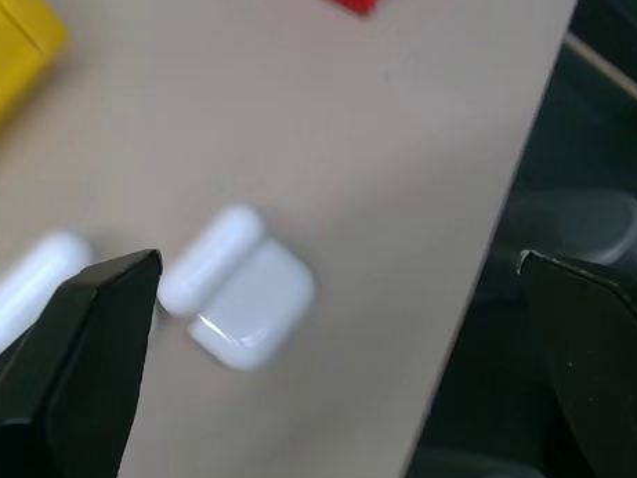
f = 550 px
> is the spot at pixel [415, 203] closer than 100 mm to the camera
No
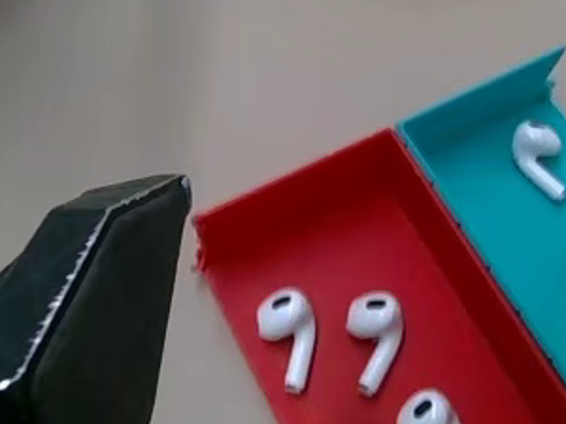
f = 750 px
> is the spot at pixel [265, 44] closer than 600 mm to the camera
Yes
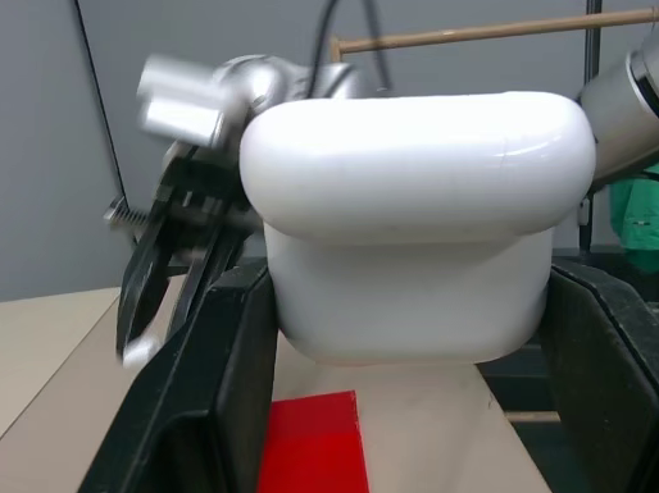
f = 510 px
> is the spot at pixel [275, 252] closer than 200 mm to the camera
Yes
